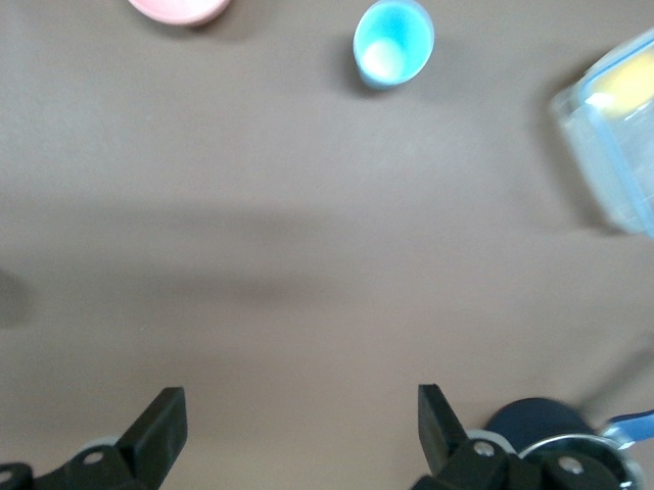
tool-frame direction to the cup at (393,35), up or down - up
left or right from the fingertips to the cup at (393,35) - right
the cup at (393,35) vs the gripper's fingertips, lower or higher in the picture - higher
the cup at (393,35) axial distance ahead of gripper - 32.6 cm
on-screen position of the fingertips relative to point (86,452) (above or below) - above
